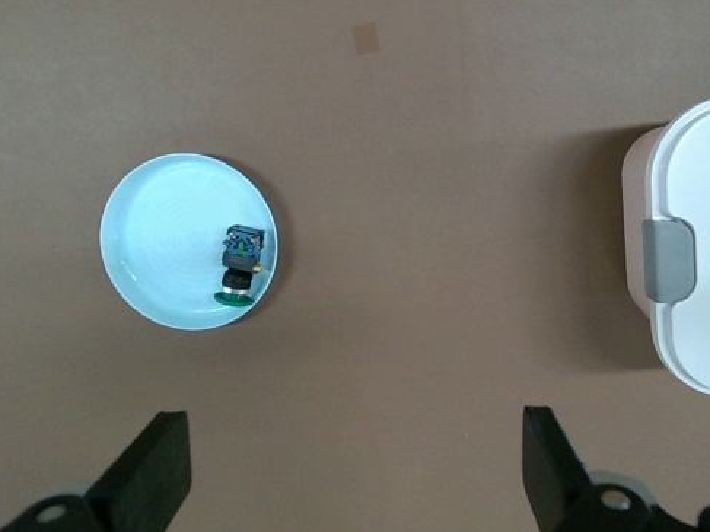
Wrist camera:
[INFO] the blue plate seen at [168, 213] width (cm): 18.3
